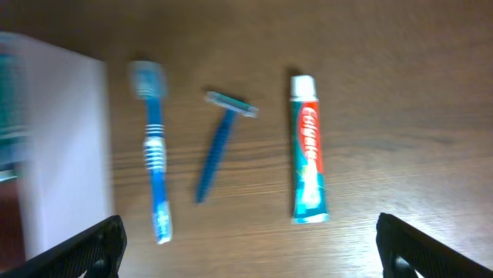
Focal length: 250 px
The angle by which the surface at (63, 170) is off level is 88 degrees.
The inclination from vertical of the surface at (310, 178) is 83 degrees.
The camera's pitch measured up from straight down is 7 degrees.
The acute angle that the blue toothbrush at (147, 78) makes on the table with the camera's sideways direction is 82 degrees.
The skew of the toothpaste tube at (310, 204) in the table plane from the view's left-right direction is 87 degrees.
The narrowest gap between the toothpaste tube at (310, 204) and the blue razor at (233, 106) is 3 cm.
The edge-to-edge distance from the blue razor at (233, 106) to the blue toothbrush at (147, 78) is 3 cm.
